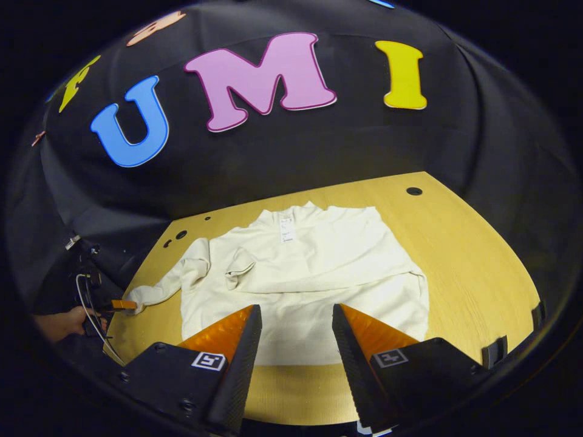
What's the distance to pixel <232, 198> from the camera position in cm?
About 70.2 centimeters
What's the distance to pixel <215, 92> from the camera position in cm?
About 37.7 centimeters
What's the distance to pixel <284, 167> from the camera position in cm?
About 61.5 centimeters
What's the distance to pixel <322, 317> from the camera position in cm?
About 28.2 centimeters
